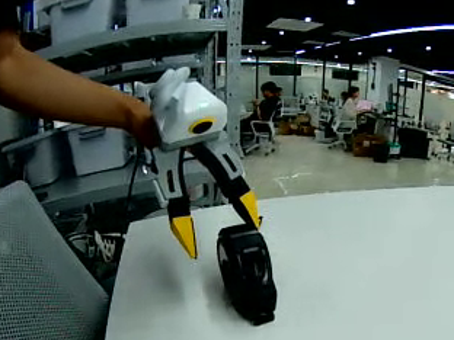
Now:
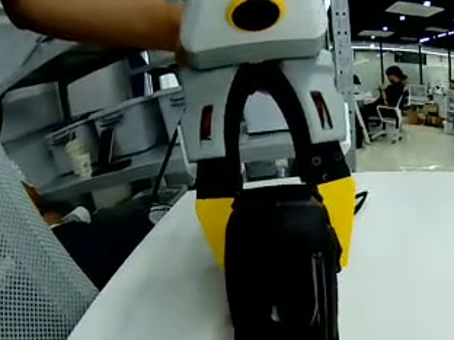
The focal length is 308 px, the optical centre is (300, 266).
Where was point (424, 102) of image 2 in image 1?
[296, 113]
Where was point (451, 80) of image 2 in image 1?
[324, 90]
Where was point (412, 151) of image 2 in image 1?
[284, 161]
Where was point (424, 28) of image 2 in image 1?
[301, 41]
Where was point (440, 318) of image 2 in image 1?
[314, 277]
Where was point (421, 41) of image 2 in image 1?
[297, 53]
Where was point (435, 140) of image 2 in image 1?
[306, 148]
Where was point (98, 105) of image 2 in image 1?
out of view
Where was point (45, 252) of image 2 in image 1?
[73, 268]
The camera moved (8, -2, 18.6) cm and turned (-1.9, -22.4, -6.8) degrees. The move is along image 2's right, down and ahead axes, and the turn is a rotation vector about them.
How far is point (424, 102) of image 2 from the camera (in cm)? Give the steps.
In image 1: (296, 113)
Lens distortion: too large to triangulate
Depth by eye ≈ 494.5 cm
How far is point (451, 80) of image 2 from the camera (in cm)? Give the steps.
In image 1: (324, 90)
Lens distortion: too large to triangulate
Depth by eye ≈ 460.7 cm
